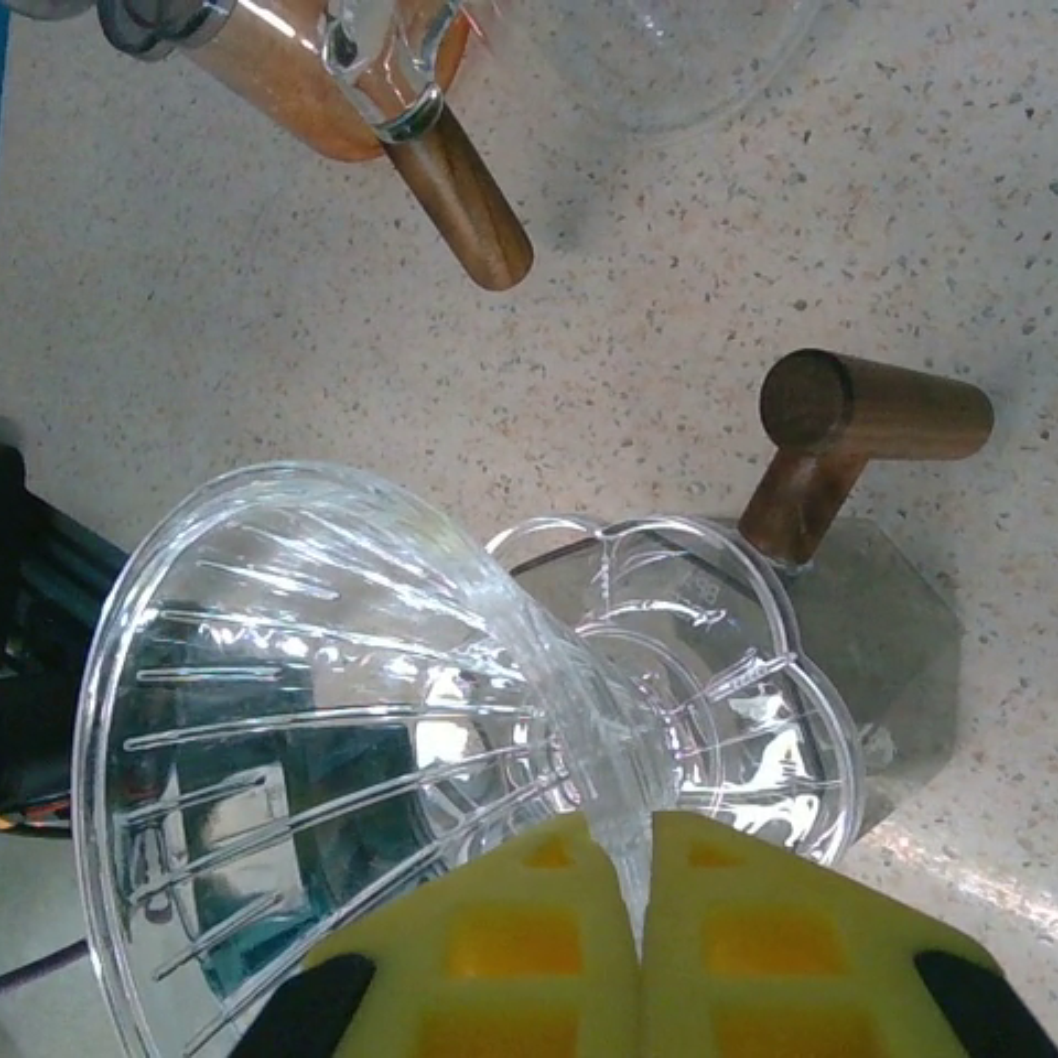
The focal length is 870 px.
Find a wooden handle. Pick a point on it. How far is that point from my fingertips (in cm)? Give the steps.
Where the fingertips would meet: at (642, 858), depth ≈ 9.3 cm
Wooden handle: at (441, 166), depth ≈ 22.4 cm
Forward = object depth − fingertip depth = 22.4 − 9.3 = 13.1 cm
Right of the fingertips ≈ -5.0 cm
Down from the fingertips ≈ -13.2 cm
Straight-line distance = √(forward² + right² + down²) = √(13.1² + (-5.0)² + (-13.2)²) = 19.3 cm
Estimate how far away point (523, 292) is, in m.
0.31
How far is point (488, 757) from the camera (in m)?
0.20
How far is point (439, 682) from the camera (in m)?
0.19
